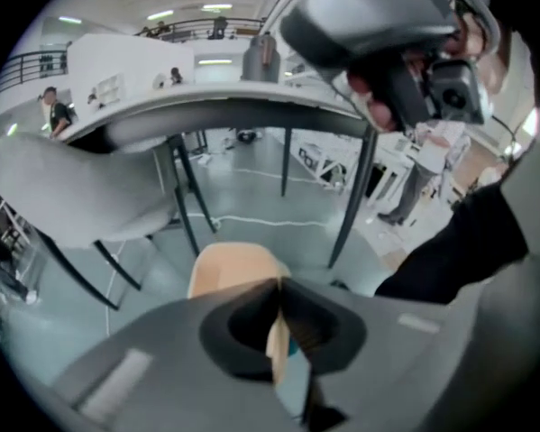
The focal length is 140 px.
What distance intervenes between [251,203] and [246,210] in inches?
3.33

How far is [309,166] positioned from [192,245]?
175.1 cm

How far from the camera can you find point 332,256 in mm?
601

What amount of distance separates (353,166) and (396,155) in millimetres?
594

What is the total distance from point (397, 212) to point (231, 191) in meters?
1.923

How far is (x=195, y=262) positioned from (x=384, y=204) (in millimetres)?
2467

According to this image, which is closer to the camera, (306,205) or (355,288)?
(355,288)

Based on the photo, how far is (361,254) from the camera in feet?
2.474

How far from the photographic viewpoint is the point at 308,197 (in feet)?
3.685

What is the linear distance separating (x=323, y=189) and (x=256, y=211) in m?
0.706

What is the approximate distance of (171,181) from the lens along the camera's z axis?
0.279 m

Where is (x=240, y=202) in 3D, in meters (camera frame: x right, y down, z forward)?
(-0.227, -0.102, 1.016)

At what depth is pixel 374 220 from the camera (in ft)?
4.720

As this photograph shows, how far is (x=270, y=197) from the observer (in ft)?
3.564

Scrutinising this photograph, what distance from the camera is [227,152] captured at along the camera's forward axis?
170.6cm

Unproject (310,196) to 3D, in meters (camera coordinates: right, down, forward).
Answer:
(0.355, -0.173, 1.142)

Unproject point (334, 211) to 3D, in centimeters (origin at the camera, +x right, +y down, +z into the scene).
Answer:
(52.6, -3.4, 102.7)

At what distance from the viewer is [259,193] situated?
3.647 feet

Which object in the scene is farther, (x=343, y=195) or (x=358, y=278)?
(x=343, y=195)

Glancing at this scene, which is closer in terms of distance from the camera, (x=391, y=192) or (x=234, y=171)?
(x=234, y=171)

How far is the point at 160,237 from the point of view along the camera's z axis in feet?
2.426

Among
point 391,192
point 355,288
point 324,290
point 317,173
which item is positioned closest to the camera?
point 324,290

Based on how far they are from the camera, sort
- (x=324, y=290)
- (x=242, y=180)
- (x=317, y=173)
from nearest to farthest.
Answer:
(x=324, y=290)
(x=242, y=180)
(x=317, y=173)
